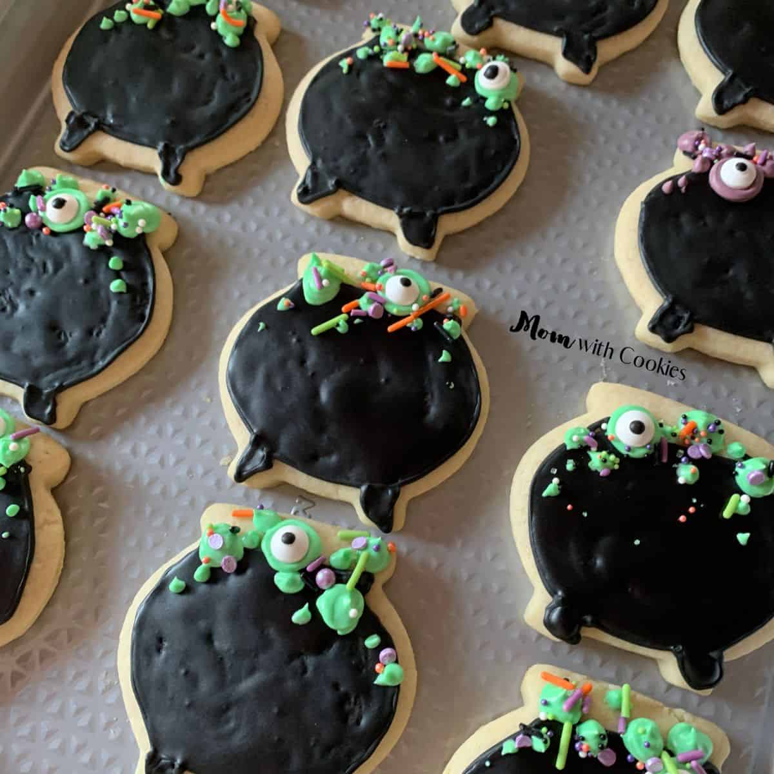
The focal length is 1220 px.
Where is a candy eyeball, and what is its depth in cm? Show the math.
Location: (633, 430)
Edges: (612, 415), (653, 445)
Span in pixels = √((653 − 612)² + (445 − 415)²) = 51 px
Actual span ≈ 1.4 cm
Distance from the camera = focal length × actual span ÷ span in pixels = 1220 × 1.4 ÷ 51 = 33.5 cm
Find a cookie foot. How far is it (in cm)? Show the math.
Location: (379, 504)
Edges: (374, 484), (387, 531)
Span in pixels = √((387 − 374)² + (531 − 484)²) = 49 px
Actual span ≈ 1.3 cm
Distance from the camera = focal length × actual span ÷ span in pixels = 1220 × 1.3 ÷ 49 = 32.4 cm
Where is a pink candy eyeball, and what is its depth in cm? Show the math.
Location: (736, 178)
Edges: (709, 175), (762, 182)
Span in pixels = √((762 − 709)² + (182 − 175)²) = 53 px
Actual span ≈ 1.5 cm
Distance from the camera = focal length × actual span ÷ span in pixels = 1220 × 1.5 ÷ 53 = 34.5 cm
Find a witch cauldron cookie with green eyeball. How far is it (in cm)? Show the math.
Location: (355, 386)
Edges: (222, 399), (484, 371)
Span in pixels = √((484 − 222)² + (399 − 371)²) = 263 px
Actual span ≈ 7.3 cm
Distance from the camera = focal length × actual span ÷ span in pixels = 1220 × 7.3 ÷ 263 = 33.9 cm
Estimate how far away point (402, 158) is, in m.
0.355
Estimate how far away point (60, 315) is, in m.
0.340
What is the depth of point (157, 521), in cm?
33.2
